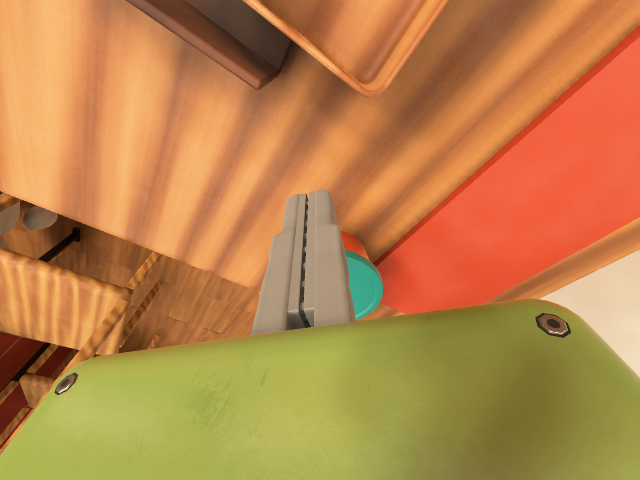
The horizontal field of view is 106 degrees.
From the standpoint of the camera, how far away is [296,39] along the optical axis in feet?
0.37

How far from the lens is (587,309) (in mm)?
1290

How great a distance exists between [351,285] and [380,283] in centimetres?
2.6

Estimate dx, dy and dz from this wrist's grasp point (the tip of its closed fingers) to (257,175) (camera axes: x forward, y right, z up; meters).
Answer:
(0.063, -0.049, 0.027)

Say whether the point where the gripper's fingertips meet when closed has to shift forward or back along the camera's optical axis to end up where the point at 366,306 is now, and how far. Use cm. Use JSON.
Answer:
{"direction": "forward", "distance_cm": 9.7}

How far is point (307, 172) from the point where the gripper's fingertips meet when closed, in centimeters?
6.7

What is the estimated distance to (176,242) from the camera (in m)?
0.26

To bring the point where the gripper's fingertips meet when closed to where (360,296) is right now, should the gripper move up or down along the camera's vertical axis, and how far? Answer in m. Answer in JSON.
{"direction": "down", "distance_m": 0.082}

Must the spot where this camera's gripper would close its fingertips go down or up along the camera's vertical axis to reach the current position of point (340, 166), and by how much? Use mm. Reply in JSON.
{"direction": "up", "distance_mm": 33}

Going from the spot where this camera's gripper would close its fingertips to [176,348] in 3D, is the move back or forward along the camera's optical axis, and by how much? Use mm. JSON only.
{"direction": "back", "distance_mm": 90}

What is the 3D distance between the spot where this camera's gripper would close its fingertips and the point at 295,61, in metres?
0.09

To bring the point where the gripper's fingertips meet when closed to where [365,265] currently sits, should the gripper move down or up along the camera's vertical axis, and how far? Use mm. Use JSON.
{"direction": "down", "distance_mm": 49}

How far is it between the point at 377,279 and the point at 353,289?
0.03 m

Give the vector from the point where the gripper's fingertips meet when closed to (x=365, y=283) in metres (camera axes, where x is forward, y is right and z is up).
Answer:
(0.075, 0.045, -0.067)

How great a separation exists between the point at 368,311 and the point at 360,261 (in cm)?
7.1

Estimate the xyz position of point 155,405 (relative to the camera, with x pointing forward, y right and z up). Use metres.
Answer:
(0.044, -0.030, -0.030)

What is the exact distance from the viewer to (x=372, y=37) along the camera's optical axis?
0.457 feet

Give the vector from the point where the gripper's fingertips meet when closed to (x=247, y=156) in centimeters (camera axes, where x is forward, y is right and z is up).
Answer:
(5.3, -5.5, 4.0)

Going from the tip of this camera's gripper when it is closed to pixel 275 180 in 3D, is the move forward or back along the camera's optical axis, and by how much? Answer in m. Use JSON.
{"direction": "forward", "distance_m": 0.066}

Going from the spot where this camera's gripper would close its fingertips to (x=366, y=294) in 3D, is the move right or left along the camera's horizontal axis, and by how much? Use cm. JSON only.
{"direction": "right", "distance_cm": 4.8}
